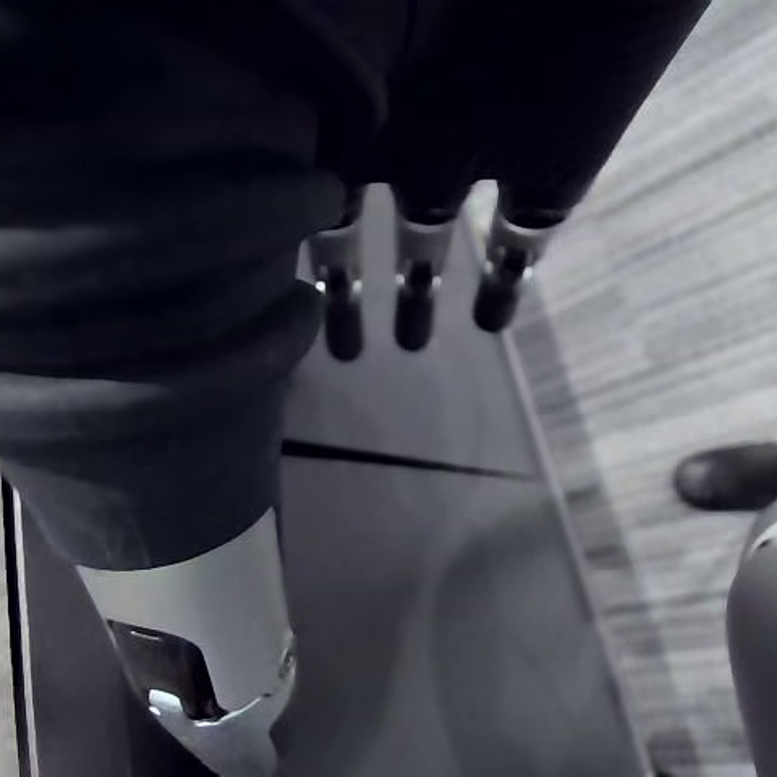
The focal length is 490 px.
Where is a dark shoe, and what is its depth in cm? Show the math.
Pixel: (747, 476)
Endpoints: (738, 445), (742, 508)
Span in the image = sqrt((742 - 738)^2 + (508 - 445)^2) = 63 px
True span: about 6.4 cm
Depth = focal length * true span / span in the image = 490 * 6.4 / 63 = 49.8 cm
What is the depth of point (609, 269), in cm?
59.4
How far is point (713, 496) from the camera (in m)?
0.515
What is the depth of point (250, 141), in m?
0.050
